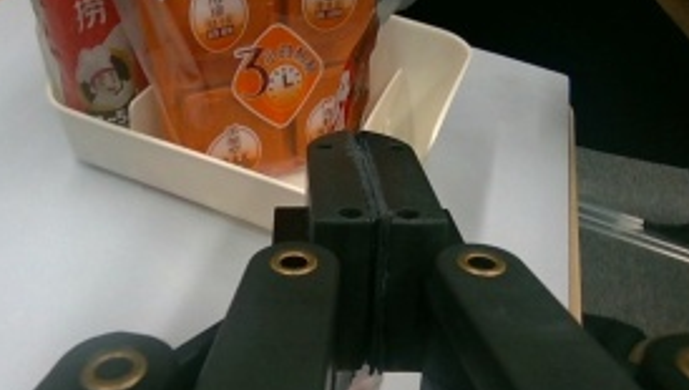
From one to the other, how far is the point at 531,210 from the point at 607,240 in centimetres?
116.5

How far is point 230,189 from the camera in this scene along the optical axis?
1.010 feet

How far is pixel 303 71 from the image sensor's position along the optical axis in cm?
32.7

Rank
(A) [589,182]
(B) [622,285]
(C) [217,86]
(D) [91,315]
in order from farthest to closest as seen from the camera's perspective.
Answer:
(A) [589,182] > (B) [622,285] > (C) [217,86] > (D) [91,315]

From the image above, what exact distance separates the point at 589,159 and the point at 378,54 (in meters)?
1.47

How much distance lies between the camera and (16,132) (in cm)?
36.1

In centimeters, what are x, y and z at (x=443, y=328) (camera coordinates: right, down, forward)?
(1.3, 1.8, 7.5)

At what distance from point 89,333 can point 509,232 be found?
0.860 feet

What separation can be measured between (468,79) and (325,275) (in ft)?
1.50

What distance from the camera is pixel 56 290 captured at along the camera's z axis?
11.05 inches

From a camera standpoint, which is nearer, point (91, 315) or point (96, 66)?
point (91, 315)

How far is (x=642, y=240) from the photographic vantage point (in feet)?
4.71

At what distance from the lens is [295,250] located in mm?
81

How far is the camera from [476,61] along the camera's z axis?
527 millimetres

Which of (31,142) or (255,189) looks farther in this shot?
(31,142)

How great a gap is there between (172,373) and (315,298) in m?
0.02

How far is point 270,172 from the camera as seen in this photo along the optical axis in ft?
1.13

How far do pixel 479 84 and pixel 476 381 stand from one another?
1.521 ft

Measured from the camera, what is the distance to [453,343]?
0.236 ft

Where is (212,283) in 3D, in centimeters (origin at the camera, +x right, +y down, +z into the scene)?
(-7.4, 4.9, 30.1)

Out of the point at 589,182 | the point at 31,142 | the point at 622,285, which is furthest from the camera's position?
the point at 589,182

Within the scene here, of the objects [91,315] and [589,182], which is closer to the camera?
[91,315]

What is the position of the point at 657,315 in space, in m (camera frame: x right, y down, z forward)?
(0.710, 0.275, 1.263)
